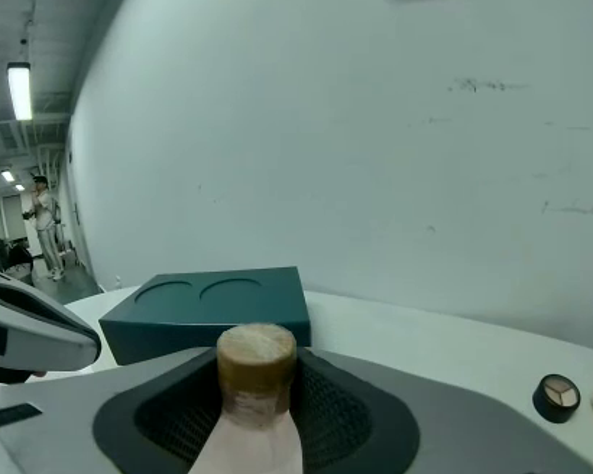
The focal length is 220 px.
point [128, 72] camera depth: 0.665 metres.
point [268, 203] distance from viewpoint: 0.420 metres.
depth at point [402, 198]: 0.302 metres.
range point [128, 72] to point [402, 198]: 1.170 metres.
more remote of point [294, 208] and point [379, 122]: Point [294, 208].
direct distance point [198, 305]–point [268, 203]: 0.249 metres.
